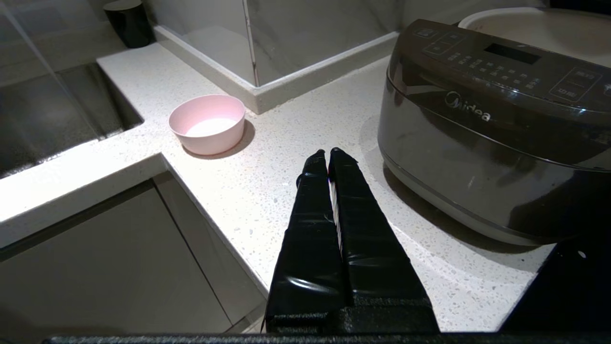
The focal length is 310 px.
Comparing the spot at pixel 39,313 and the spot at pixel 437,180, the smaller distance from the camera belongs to the spot at pixel 437,180.
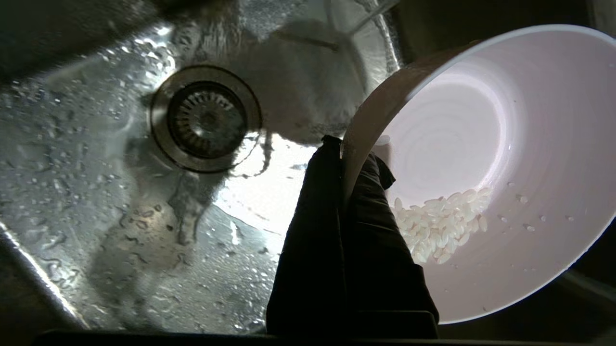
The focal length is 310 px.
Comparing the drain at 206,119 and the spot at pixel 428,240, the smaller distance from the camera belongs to the spot at pixel 428,240.
